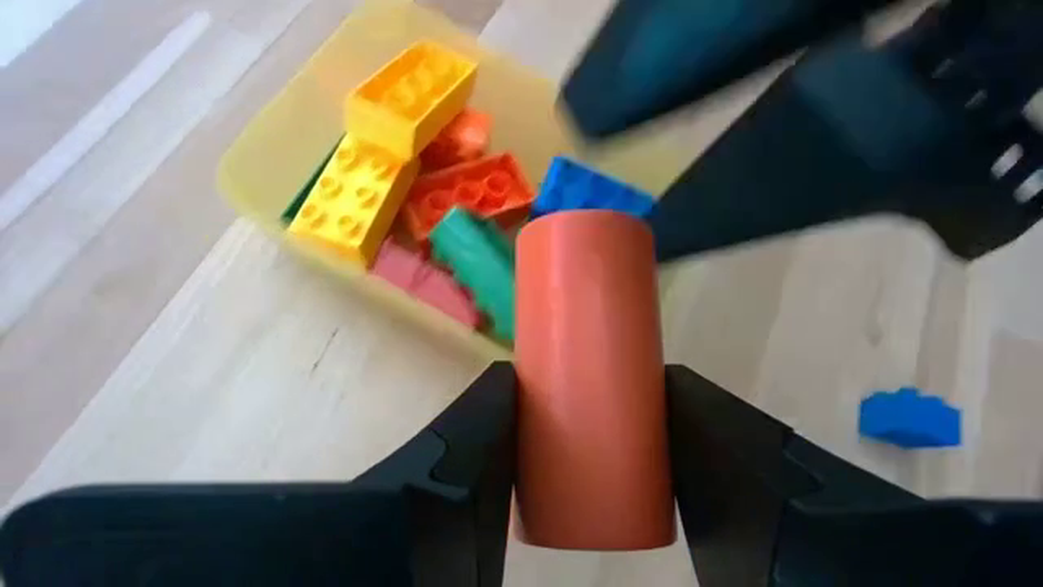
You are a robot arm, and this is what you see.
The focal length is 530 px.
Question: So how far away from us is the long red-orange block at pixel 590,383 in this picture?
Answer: 89 mm

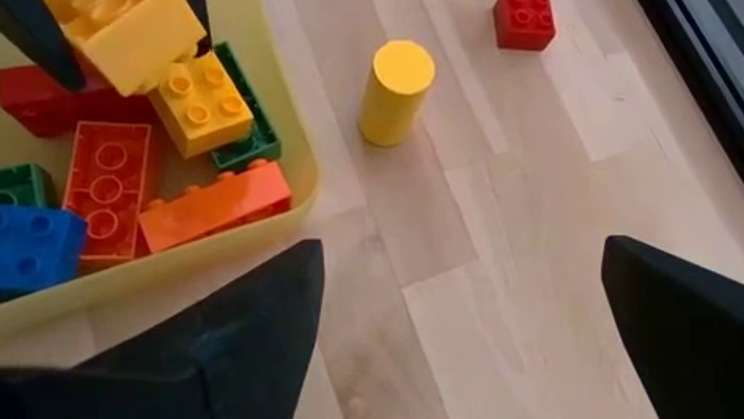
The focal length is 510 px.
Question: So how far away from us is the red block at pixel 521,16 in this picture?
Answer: 316 mm

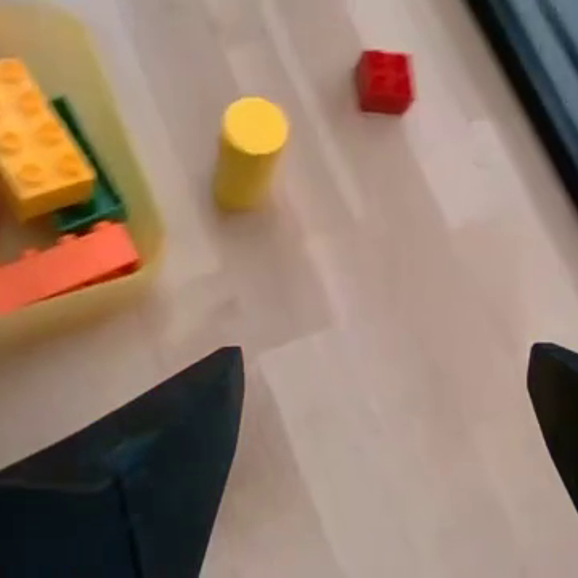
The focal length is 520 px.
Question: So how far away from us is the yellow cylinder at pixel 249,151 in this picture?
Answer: 229 mm

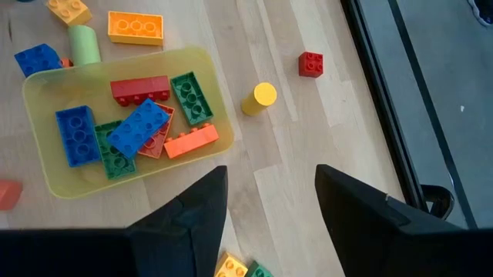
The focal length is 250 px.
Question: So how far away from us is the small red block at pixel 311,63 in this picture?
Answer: 375 mm

